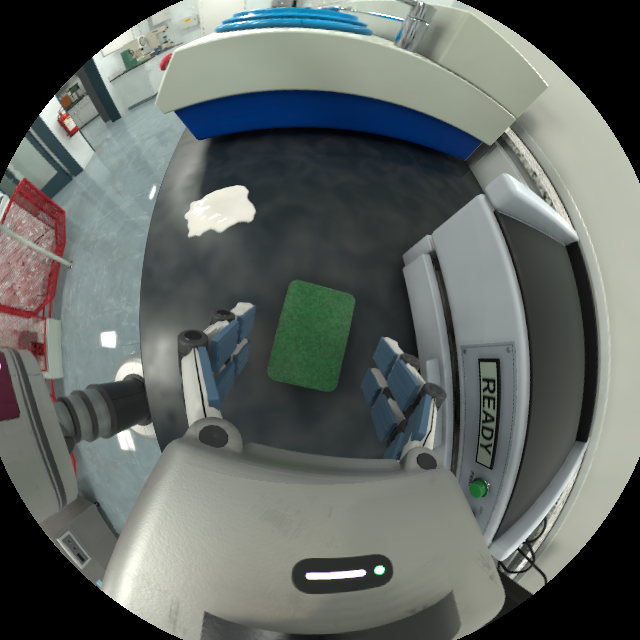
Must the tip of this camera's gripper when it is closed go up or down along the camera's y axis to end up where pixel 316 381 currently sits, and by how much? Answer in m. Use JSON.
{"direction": "down", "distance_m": 0.029}

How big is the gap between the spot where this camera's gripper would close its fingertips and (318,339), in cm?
4.3

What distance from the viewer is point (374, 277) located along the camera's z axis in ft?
0.788

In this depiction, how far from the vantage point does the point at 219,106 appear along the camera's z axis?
0.541 ft

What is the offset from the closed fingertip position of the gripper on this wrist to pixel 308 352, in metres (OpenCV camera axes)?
(-0.005, 0.003, 0.039)

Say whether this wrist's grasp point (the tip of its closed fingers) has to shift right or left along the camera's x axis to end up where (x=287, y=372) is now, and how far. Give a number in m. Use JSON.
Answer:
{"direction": "left", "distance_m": 0.023}

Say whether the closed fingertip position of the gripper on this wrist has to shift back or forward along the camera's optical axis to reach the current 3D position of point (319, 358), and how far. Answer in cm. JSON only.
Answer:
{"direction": "forward", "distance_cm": 4.0}

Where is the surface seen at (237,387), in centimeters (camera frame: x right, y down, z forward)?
(-8.7, 7.1, 20.2)

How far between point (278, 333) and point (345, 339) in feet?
0.201

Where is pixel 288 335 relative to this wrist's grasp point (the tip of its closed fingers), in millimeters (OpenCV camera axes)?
(-23, -12, 39)

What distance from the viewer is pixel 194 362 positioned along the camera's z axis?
0.222 feet

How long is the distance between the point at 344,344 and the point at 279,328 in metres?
0.061

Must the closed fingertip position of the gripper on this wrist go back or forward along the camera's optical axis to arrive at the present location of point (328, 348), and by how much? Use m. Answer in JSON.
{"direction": "forward", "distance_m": 0.042}

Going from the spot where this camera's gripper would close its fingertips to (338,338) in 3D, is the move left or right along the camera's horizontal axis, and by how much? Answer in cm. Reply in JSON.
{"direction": "right", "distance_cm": 2.2}

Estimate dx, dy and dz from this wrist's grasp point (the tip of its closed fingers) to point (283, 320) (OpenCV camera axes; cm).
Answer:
(-2.7, -2.6, 4.0)

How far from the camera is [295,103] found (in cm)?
19.3

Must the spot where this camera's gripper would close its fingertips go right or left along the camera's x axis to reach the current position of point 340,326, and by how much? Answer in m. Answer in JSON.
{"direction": "right", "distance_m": 0.024}

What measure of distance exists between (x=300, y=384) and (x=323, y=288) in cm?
9.1

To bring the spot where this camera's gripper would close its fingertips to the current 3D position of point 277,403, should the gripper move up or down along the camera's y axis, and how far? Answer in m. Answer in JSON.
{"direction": "down", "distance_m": 0.061}

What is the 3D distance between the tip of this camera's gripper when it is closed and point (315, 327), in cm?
4.7
